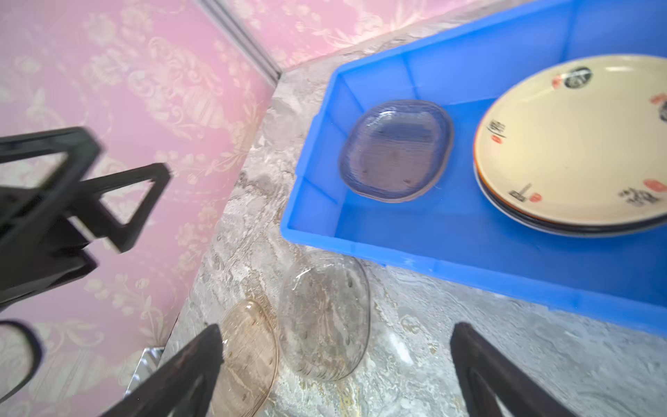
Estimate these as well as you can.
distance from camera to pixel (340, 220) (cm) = 35.6
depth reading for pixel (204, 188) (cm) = 58.7
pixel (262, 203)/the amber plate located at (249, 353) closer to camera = amber plate located at (249, 353)
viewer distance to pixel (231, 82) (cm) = 61.7
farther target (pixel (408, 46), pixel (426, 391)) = pixel (408, 46)
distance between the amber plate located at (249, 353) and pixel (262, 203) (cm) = 25.0
